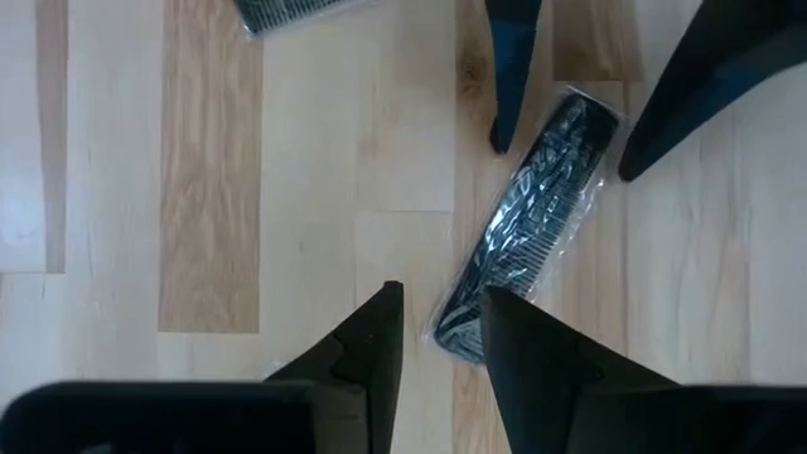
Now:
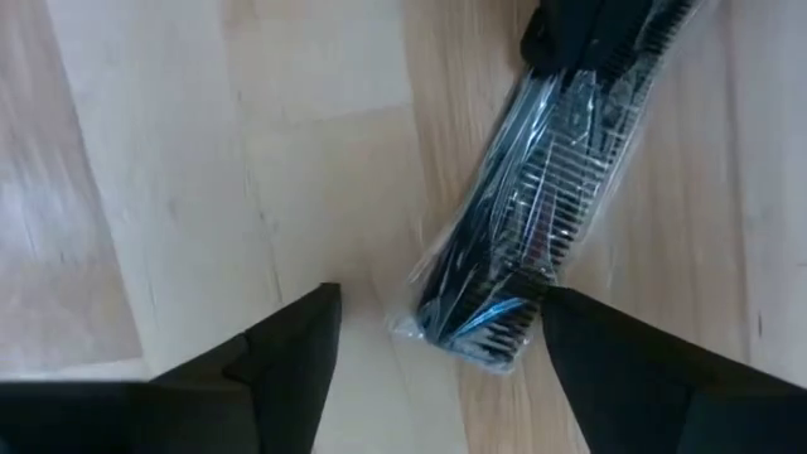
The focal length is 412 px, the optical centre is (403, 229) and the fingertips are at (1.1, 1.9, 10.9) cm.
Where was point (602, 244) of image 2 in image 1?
[548, 298]
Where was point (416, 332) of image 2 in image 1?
[432, 341]
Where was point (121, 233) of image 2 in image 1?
[265, 255]
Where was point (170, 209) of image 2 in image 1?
[300, 245]
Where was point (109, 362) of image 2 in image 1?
[236, 334]
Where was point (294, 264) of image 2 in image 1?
[366, 285]
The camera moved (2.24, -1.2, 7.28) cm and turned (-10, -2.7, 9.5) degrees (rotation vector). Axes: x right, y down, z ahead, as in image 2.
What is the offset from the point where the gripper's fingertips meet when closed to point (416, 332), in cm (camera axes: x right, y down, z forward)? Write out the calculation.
In image 1: (432, 341)
Lens distortion: small
With the camera's turn undone = (432, 341) rotated by (10, 2.7, -9.5) degrees = (462, 260)
Shift in y = 260 - 332 = -72 px
Pixels from centre = 260 - 229 = 31 px
Depth = (focal length · move down - pixels from centre · move ahead) / shift = (412 · (-1.2) - 31 · 7.28) / (-72) = (-494.4 - 225.68) / (-72) = -720.08 / (-72) = 10.0 cm
Right of the camera = (x - centre x) · depth / focal length = (416 - 403) · 10.0 / 412 = 0.3 cm
Down from the camera = (y - centre y) · depth / focal length = (332 - 229) · 10.0 / 412 = 2.5 cm
From the fingertips = (right, down, depth) - fingertips = (0.3, 2.5, 10.0) - (1.1, 1.9, 10.9) = (-0.8, 0.6, -0.9) cm
Would the fingertips close on that exact spot? yes
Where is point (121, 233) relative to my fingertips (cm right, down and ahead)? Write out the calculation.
In image 1: (265, 255)
Lens distortion: small
With the camera's turn undone = (265, 255) rotated by (10, 2.7, -9.5) degrees = (286, 204)
Shift in x = 286 - 121 = 165 px
Pixels from centre = 286 - 403 = -117 px
Depth = (focal length · move right - pixels from centre · move ahead) / shift = (412 · 2.24 - (-117) · 7.28) / 165 = (922.88 - (-851.76)) / 165 = 1774.64 / 165 = 10.8 cm
Right of the camera = (x - centre x) · depth / focal length = (121 - 403) · 10.8 / 412 = -7.4 cm
Down from the camera = (y - centre y) · depth / focal length = (233 - 229) · 10.8 / 412 = 0.1 cm
From the fingertips = (right, down, depth) - fingertips = (-7.4, 0.1, 10.8) - (1.1, 1.9, 10.9) = (-8.5, -1.8, -0.1) cm
Would the fingertips close on that exact spot? no
